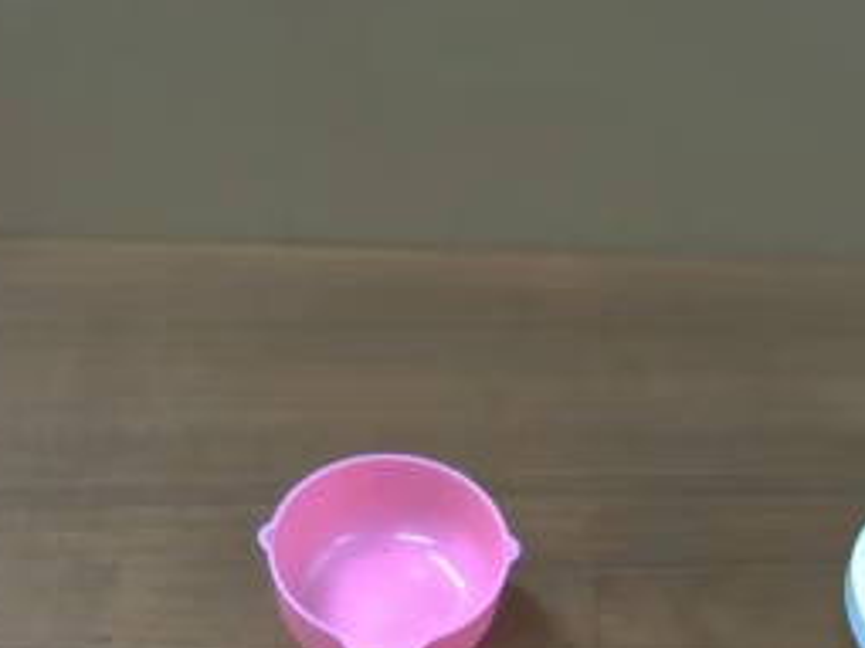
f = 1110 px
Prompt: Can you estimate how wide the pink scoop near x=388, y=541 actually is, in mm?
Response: 76 millimetres

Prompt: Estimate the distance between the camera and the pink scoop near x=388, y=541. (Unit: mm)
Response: 369 millimetres

